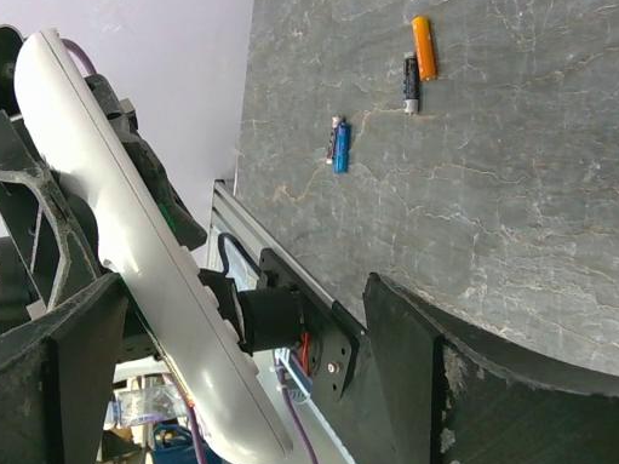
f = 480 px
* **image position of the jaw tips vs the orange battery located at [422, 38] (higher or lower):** lower
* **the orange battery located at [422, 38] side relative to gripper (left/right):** right
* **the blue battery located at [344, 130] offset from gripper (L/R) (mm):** right: 85
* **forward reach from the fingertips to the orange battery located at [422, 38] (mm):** 217
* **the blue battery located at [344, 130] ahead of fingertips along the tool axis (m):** 0.244
